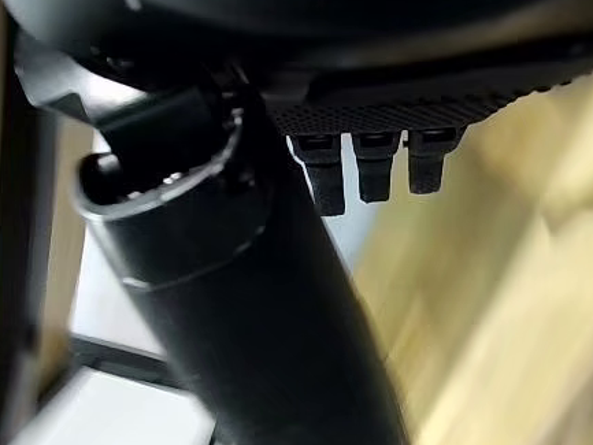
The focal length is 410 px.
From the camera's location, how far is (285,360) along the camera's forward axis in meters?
0.063

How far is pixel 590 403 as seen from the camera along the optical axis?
180 millimetres

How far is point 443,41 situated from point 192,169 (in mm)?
35

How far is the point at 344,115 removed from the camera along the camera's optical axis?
0.230 ft

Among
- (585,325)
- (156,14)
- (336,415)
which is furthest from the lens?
(585,325)

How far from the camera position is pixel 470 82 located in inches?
2.28

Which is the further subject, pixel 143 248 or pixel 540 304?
pixel 540 304

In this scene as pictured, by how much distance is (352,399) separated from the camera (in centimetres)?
6.9

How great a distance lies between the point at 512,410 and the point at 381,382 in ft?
0.581

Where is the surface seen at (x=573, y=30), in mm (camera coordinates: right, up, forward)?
(33, 23, 48)

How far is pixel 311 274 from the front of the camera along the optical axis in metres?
0.060

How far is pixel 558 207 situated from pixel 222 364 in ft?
0.793

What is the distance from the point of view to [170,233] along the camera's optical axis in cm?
5.4

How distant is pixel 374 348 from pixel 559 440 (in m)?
0.176

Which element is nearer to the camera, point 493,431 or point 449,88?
point 449,88

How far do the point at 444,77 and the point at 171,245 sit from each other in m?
0.042

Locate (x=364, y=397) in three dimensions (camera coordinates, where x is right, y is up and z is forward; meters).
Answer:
(0.011, -0.030, 0.070)

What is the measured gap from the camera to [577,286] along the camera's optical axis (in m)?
0.204

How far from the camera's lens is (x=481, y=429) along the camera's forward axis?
0.215m

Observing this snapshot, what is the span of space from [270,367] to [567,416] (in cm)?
19.2

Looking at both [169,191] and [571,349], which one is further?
[571,349]

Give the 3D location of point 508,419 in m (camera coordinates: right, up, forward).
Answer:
(0.109, -0.102, 0.204)

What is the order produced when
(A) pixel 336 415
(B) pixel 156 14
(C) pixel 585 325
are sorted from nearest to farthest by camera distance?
(B) pixel 156 14 → (A) pixel 336 415 → (C) pixel 585 325
